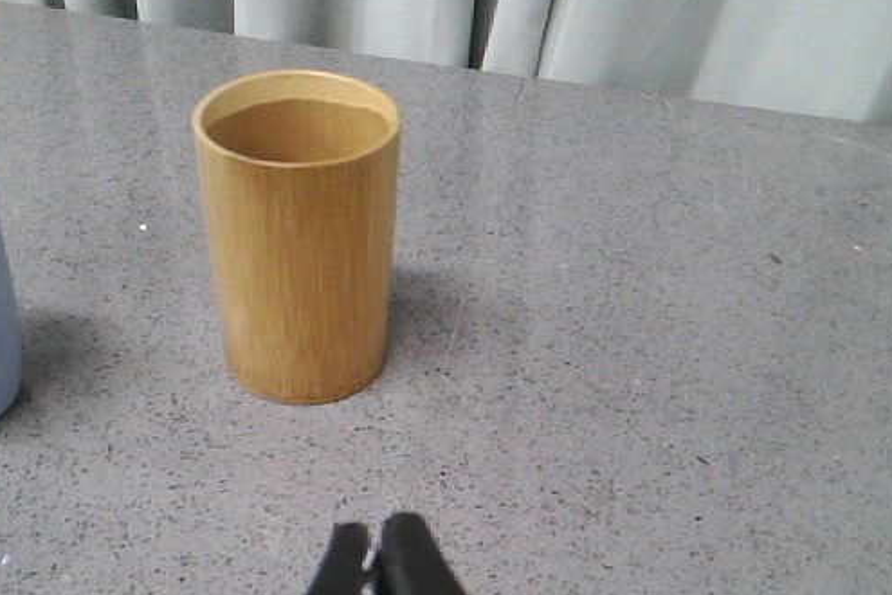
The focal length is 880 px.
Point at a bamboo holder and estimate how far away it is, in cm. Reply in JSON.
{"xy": [296, 143], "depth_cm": 39.3}
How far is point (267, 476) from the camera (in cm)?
38.0
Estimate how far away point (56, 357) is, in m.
0.43
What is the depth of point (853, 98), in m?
0.63
